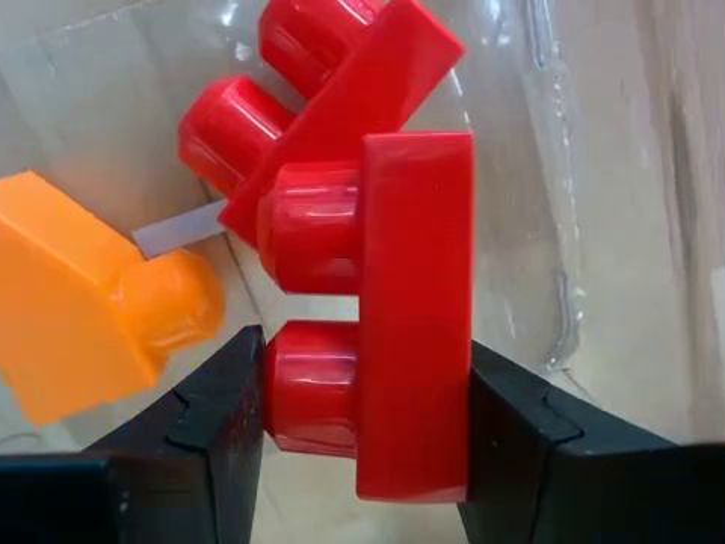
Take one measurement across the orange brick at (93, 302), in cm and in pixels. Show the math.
Physical size ≈ 6.6 cm
Edges: (10, 177), (150, 387)
Apparent size = √((150 - 10)² + (387 - 177)²) = 252 px
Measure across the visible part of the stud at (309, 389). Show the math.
Physical size ≈ 2.5 cm
Edges: (309, 452), (311, 320)
Apparent size = √((311 - 309)² + (452 - 320)²) = 132 px
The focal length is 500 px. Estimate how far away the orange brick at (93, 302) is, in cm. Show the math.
Depth = focal length · physical size / apparent size = 500 · 6.6 / 252 = 13.1 cm
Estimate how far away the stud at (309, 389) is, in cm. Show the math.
Depth = focal length · physical size / apparent size = 500 · 2.5 / 132 = 9.5 cm
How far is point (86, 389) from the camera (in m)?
0.13
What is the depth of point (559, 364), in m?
0.17
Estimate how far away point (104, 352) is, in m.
0.12
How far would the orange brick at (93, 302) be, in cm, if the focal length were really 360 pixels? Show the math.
Depth = focal length · physical size / apparent size = 360 · 6.6 / 252 = 9.4 cm
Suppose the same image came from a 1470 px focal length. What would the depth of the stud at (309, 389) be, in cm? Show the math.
Depth = focal length · physical size / apparent size = 1470 · 2.5 / 132 = 27.8 cm
